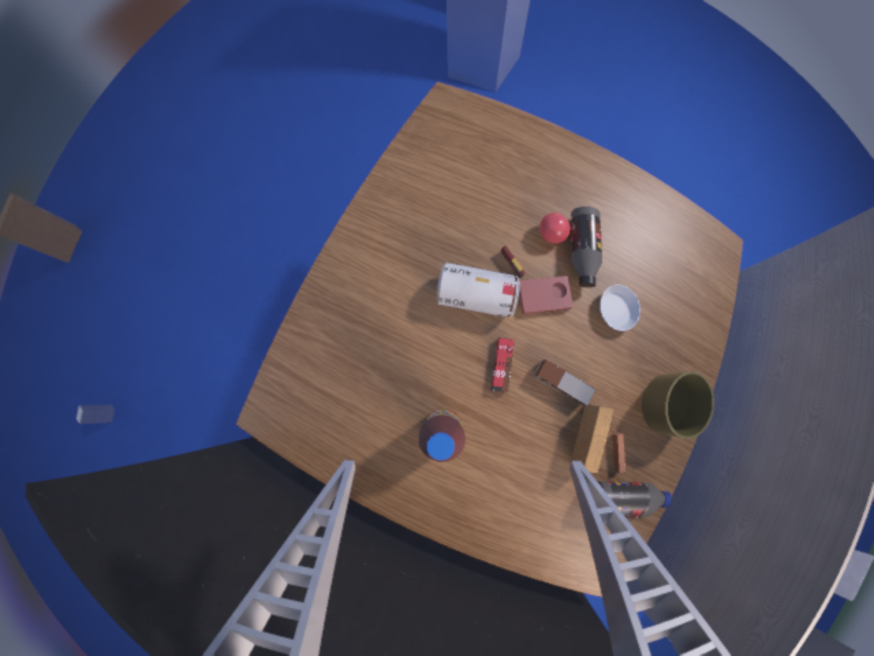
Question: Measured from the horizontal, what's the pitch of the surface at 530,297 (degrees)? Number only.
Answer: 1

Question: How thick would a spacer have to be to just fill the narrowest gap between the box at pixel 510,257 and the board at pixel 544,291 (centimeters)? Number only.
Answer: 0.7

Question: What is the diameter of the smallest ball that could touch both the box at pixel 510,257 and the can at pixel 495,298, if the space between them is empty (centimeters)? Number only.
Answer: 1.5

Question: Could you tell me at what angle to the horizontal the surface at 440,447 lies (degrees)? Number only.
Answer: 0

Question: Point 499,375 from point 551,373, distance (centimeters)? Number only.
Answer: 8.2

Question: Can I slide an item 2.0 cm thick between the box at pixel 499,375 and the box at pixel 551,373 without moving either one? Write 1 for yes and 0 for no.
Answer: 1

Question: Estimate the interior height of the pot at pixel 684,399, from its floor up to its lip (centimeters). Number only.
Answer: 7.4

